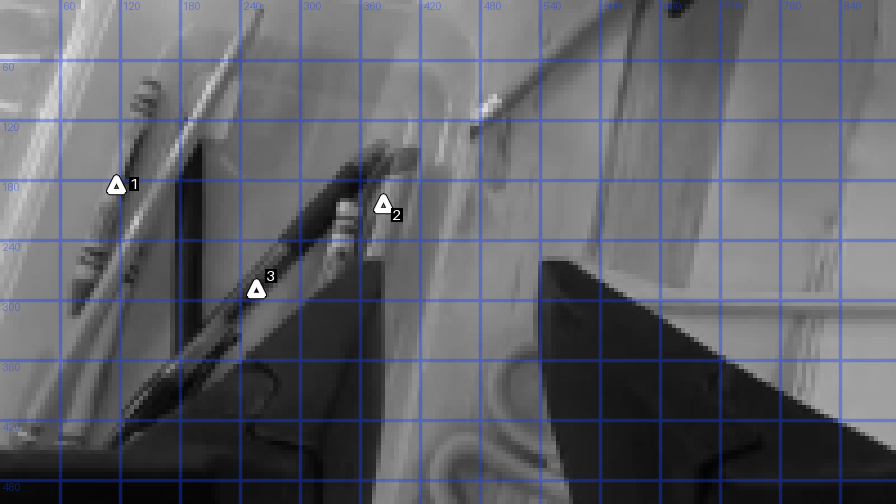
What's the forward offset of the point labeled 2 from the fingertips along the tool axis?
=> 0.164 m
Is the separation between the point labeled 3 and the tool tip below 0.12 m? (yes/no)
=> no
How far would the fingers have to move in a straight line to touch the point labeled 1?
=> 0.219 m
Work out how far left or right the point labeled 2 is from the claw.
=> left by 0.017 m
